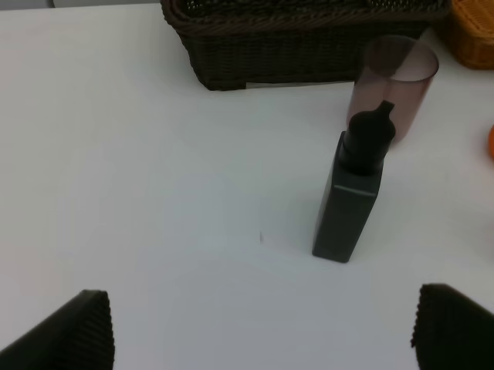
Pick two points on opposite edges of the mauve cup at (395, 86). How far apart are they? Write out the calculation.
True size ≈ 6.2 cm
Endpoints: (360, 74), (423, 97)
Apparent size = √((423 − 360)² + (97 − 74)²) = 67 px
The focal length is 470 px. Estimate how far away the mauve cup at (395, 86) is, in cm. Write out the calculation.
Depth = focal length × true size ÷ apparent size = 470 × 6.2 ÷ 67 = 43.5 cm
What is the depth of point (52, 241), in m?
0.41
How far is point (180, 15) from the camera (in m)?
0.47
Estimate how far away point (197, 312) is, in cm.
37.7
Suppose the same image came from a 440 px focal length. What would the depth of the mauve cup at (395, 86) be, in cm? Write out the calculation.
Depth = focal length × true size ÷ apparent size = 440 × 6.2 ÷ 67 = 40.7 cm
